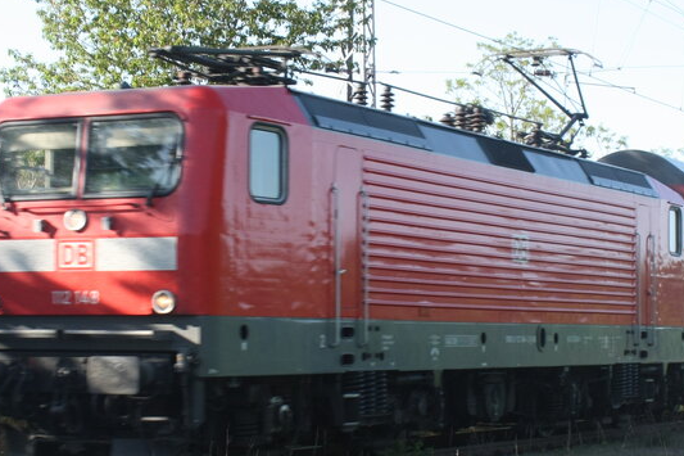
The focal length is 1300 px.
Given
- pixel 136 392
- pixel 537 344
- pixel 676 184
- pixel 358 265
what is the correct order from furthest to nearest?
pixel 676 184 > pixel 537 344 > pixel 358 265 > pixel 136 392

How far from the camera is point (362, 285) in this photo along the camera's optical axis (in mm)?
12156

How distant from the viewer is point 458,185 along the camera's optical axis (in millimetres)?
13618

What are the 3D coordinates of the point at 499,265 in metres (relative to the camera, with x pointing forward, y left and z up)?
(14.25, -1.73, -0.41)

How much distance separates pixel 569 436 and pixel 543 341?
1.18 metres

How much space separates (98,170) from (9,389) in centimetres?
199

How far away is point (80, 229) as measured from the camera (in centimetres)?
1099

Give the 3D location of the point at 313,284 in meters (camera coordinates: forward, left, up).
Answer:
(11.53, 0.25, -0.50)

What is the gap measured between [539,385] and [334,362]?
478 centimetres

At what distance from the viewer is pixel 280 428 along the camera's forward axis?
447 inches

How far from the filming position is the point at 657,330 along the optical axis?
17.7 m

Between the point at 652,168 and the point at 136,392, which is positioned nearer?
the point at 136,392

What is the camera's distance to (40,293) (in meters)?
11.1

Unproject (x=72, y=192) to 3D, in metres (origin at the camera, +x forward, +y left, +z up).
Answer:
(11.16, 2.30, 0.31)

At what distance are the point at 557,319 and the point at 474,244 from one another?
2094mm

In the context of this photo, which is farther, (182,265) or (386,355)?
(386,355)

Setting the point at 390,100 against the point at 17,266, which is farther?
the point at 390,100

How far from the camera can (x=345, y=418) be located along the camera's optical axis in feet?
39.6

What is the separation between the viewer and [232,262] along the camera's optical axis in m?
10.6

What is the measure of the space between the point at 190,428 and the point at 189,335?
29.7 inches

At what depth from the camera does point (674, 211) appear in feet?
60.4

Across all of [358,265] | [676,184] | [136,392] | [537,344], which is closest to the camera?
[136,392]

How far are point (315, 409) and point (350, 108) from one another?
9.32 feet
